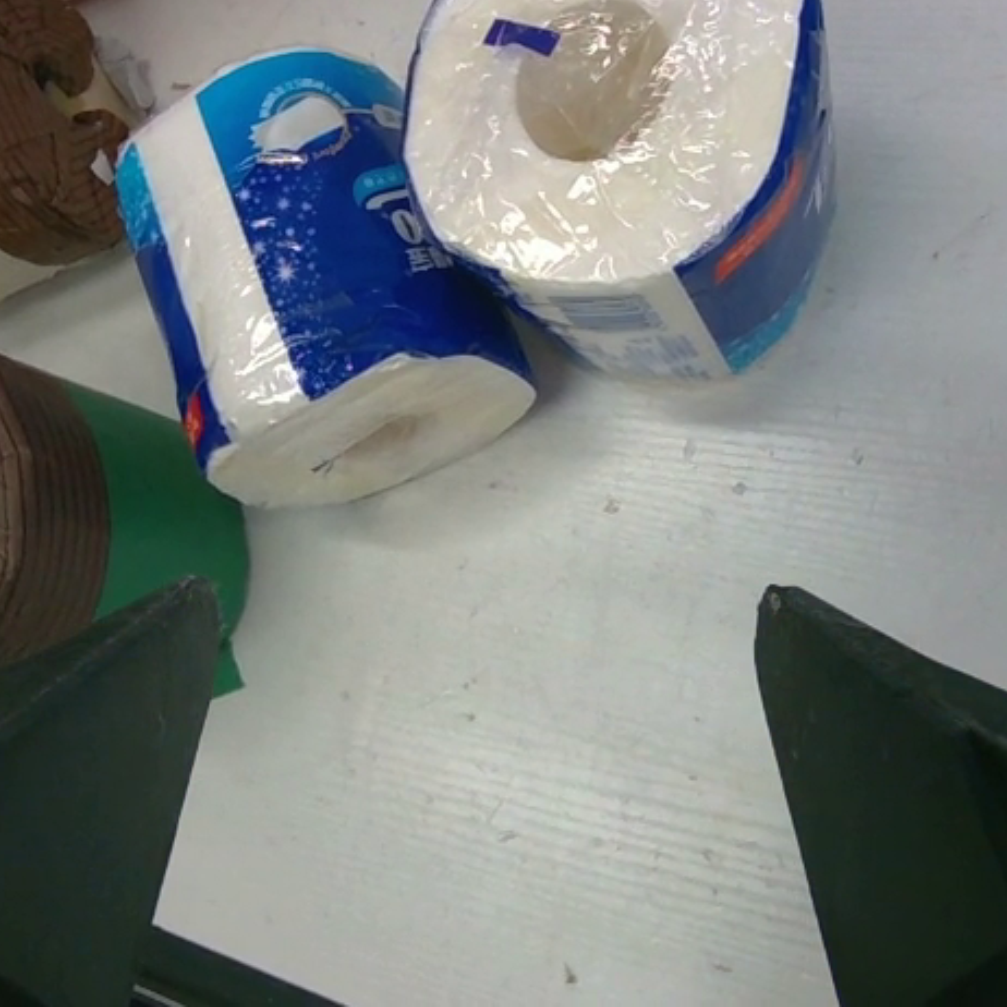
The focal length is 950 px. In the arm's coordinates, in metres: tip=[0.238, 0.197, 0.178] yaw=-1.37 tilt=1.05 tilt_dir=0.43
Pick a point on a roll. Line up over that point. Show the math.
Roll: pixel (622, 166)
Spot straight below the gripper: (687, 604)
Offset right in the image ≈ 0.007 m, after correcting for the viewing angle (in raw pixels, the point is left of the landing spot)
Offset up in the image ≈ 0.101 m
Image right, in the arm's axes = (cos(yaw), sin(yaw)) = (cos(-1.37), sin(-1.37)) = (0.199, -0.980)
Image up, in the arm's axes = (-sin(yaw), cos(yaw)) = (0.980, 0.199)
Move = offset right × image right + offset up × image up = 0.007 × (0.199, -0.980) + 0.101 × (0.980, 0.199) = (0.100, 0.013) m
New position = tip + move = (0.238, 0.197) + (0.100, 0.013) = (0.338, 0.210) m
Length of the move = √(0.100² + 0.013²) = 0.101 m
Lined up already (within 0.02 m)? 0.101 ≥ 0.02, so no
